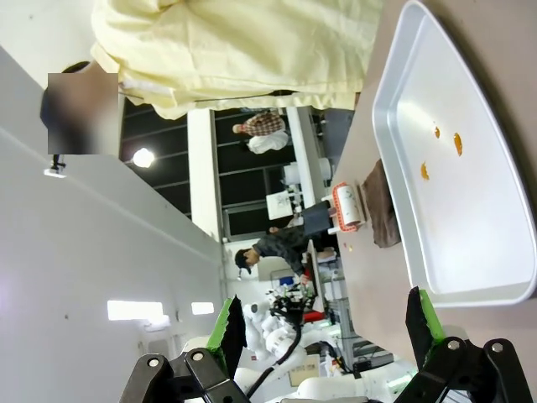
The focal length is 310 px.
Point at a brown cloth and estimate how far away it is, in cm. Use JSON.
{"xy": [387, 235], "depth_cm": 58.8}
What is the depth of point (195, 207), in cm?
638.0
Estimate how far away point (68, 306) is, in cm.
180.0
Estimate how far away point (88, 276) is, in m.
2.145
